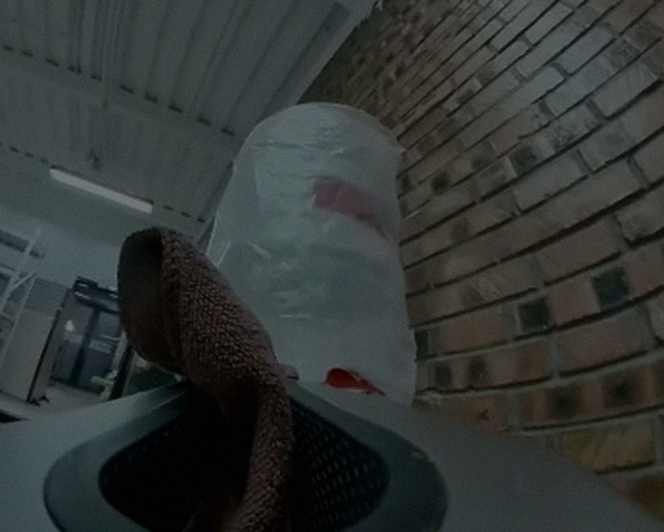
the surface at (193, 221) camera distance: 3.41 metres
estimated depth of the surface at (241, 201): 0.34 metres
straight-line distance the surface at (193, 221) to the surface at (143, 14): 2.51 metres
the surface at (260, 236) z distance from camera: 0.30 metres
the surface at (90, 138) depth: 2.12 metres
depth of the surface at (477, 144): 0.54 metres
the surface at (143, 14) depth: 1.27 metres
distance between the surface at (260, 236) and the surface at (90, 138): 3.21 metres
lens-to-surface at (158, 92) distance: 1.86 metres
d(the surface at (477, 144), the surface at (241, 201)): 0.48 metres
